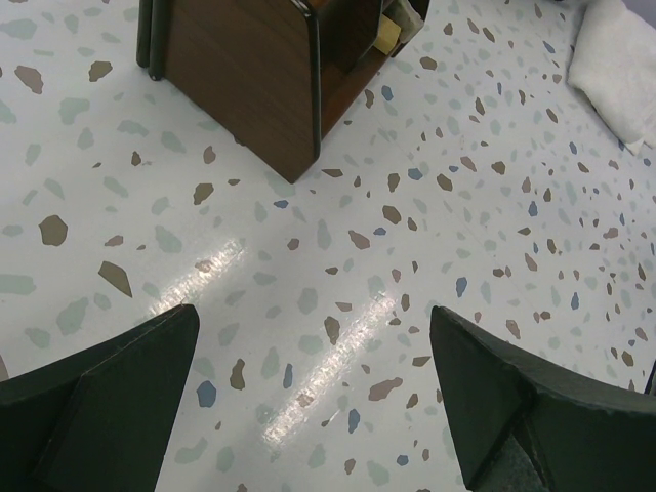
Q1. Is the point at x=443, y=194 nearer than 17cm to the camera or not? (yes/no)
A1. No

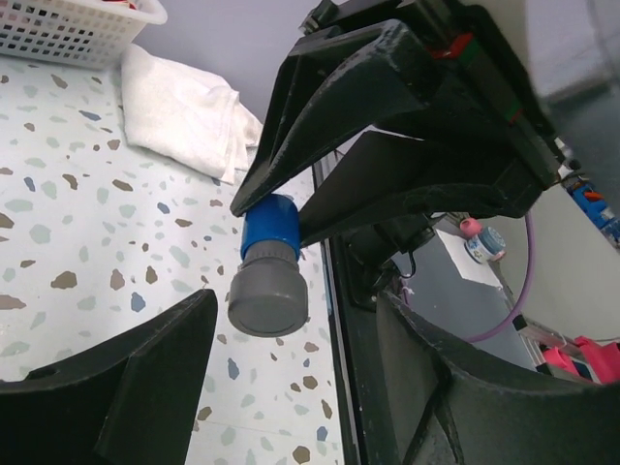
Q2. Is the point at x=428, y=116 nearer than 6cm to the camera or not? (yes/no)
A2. No

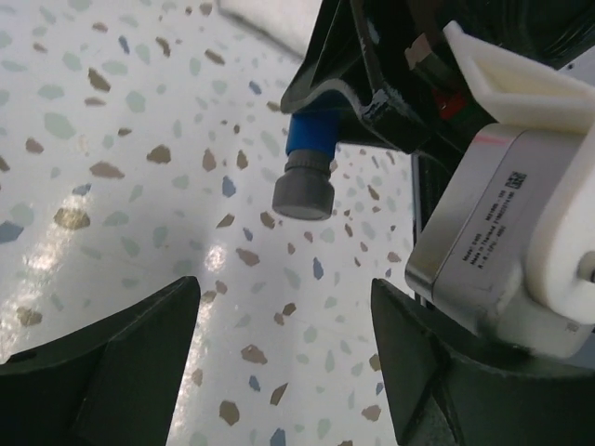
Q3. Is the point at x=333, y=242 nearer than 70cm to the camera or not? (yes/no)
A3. Yes

